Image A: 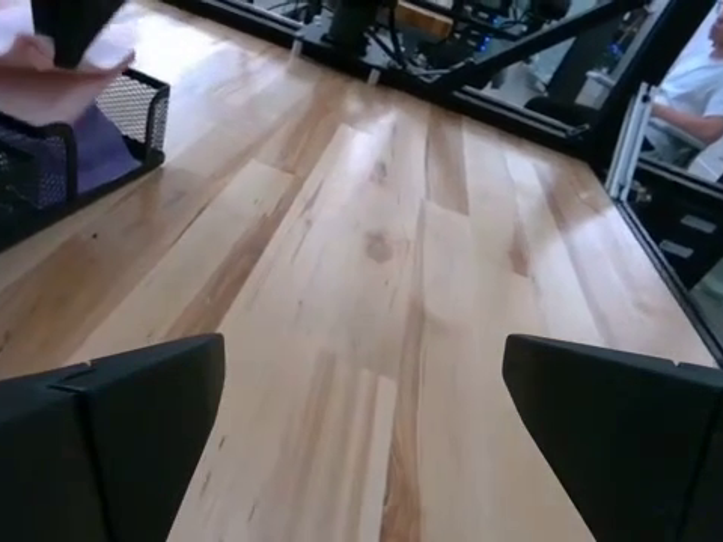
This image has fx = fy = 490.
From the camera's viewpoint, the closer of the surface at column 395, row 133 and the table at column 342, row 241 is the table at column 342, row 241.
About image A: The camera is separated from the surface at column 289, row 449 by 192 mm.
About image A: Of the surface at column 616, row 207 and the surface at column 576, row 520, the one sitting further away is the surface at column 616, row 207.
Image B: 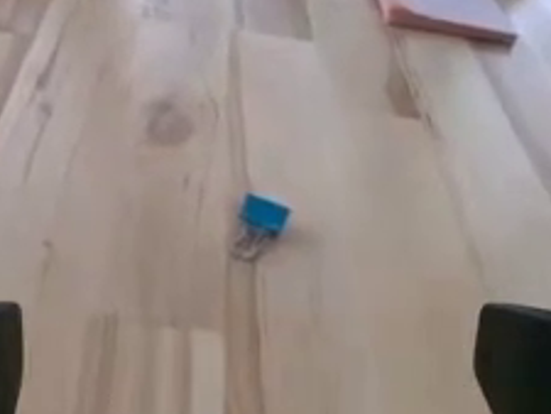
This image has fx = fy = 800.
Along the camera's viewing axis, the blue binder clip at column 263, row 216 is 280 mm out.
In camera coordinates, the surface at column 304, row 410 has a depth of 224 mm.
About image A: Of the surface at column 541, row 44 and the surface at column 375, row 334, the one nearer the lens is the surface at column 375, row 334.
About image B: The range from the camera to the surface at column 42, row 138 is 300 mm.
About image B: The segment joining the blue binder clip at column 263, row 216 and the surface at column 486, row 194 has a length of 106 mm.
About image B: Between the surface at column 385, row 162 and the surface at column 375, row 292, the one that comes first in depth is the surface at column 375, row 292.
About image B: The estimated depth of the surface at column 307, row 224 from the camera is 292 mm.
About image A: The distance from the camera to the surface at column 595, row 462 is 83 mm.
